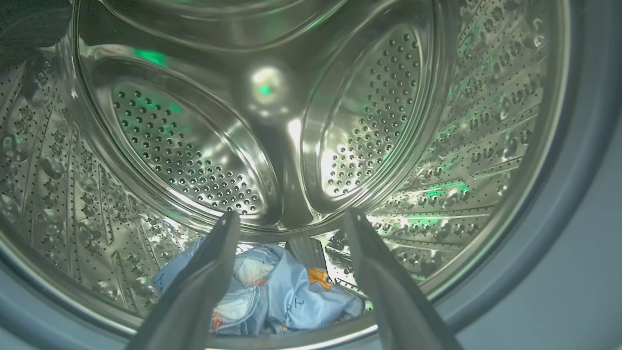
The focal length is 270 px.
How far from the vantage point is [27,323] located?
0.406 ft

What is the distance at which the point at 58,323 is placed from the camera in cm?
13.5

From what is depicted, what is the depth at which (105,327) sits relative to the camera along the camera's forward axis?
0.149 m

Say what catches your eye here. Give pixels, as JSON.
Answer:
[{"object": "blue garment", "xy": [271, 298]}, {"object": "drum", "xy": [168, 141]}]

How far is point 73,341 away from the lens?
135 mm
